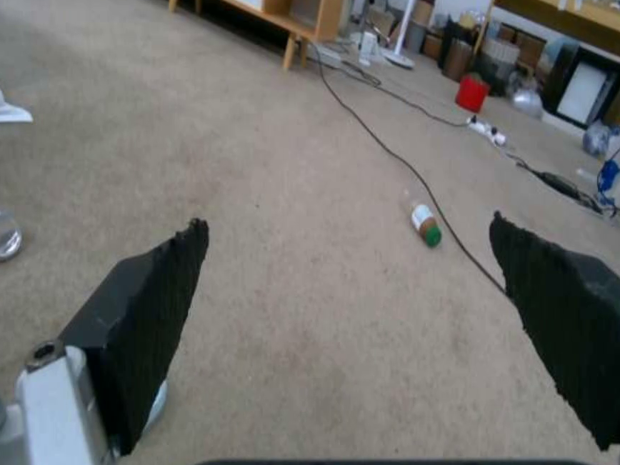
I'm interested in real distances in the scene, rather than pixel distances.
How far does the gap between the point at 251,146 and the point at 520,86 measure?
3.105 metres

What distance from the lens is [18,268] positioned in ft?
1.671

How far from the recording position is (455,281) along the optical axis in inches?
31.68

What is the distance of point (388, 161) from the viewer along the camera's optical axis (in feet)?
4.018

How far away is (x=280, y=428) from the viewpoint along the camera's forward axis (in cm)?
44.9

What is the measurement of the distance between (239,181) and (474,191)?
88.0 centimetres

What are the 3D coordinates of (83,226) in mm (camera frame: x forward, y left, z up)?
(604, 387, 8)

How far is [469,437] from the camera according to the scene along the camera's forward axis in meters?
0.515

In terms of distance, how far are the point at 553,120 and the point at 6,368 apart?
3673 millimetres

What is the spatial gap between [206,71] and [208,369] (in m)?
1.077

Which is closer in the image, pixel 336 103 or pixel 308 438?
pixel 308 438

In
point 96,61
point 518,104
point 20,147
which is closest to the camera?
point 20,147

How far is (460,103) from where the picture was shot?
233.2cm

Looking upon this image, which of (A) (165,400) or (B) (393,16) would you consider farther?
(B) (393,16)

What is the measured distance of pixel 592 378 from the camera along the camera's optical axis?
81mm

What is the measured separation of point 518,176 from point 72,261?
170.7 cm

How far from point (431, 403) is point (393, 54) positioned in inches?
101.40

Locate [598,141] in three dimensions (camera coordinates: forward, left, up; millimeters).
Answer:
(2460, -2137, 504)

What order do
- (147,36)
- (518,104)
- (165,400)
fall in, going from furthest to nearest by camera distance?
(518,104)
(147,36)
(165,400)

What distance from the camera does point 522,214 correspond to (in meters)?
1.238

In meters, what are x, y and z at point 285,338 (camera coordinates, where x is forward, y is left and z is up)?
(0.555, 0.039, -0.126)

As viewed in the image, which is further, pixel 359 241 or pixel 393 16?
pixel 393 16

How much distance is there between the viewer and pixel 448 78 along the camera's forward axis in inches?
121.52
